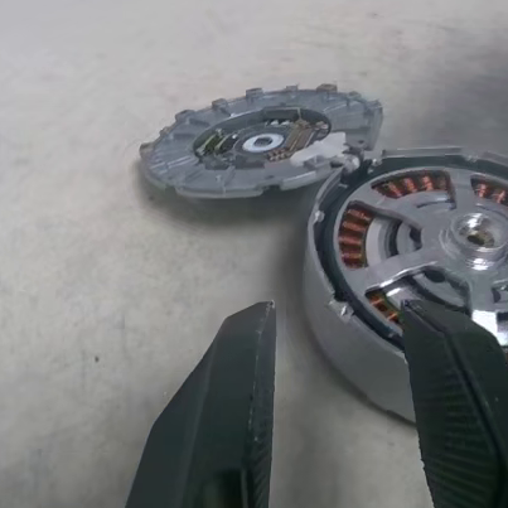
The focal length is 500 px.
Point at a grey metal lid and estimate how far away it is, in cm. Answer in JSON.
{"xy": [254, 144], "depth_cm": 15.4}
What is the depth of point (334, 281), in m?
0.105
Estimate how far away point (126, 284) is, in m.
0.129
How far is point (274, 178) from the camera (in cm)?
13.1
